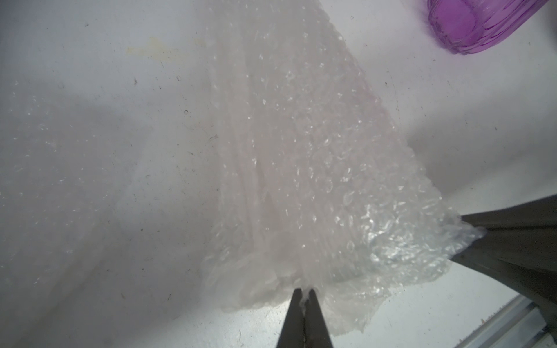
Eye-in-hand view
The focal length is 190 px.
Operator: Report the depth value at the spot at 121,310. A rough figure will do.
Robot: 0.15 m.
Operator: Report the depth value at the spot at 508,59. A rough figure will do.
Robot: 0.25 m.
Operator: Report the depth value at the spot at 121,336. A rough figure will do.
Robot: 0.15 m.
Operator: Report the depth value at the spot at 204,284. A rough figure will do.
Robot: 0.16 m.
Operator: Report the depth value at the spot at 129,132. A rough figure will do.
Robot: 0.16 m.
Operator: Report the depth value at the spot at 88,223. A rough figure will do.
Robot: 0.15 m.
